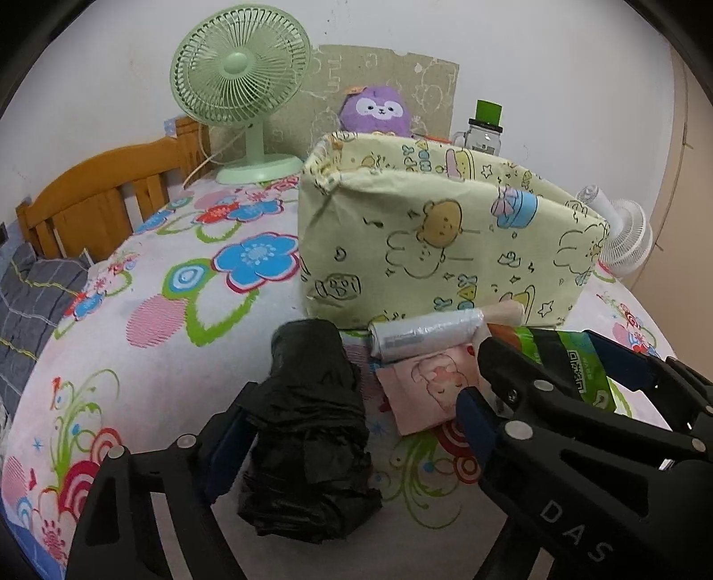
Of point (435, 87) and the bed near (147, 321), the one with the larger depth is point (435, 87).
Between point (357, 229) and point (249, 242), the one that lies farther from the camera is point (249, 242).
When point (255, 210) and point (342, 115) are compared by camera distance, the farther is point (342, 115).
The distance from the camera to point (310, 484) is 7.6 cm.
Judging by eye, point (381, 529) is 8.8 cm from the camera.
